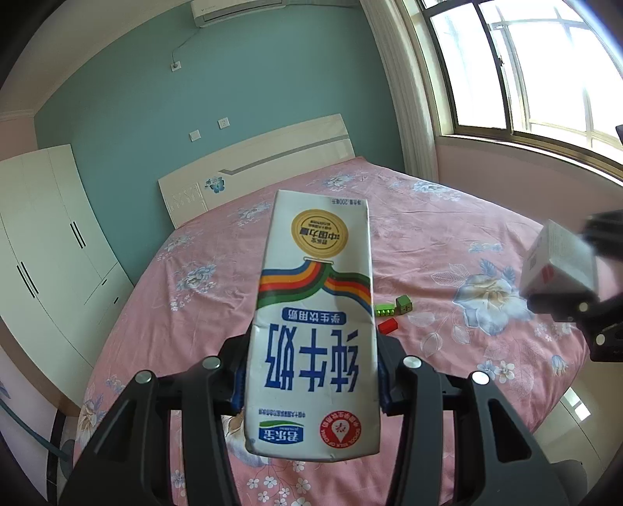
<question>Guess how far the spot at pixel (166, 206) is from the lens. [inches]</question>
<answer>About 72.5 in from the camera.</answer>
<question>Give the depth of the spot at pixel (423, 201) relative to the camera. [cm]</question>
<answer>96.7 cm, roughly.</answer>
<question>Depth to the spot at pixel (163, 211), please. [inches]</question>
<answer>75.9 in, roughly.</answer>
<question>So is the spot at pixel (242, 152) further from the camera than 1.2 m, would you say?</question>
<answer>yes</answer>
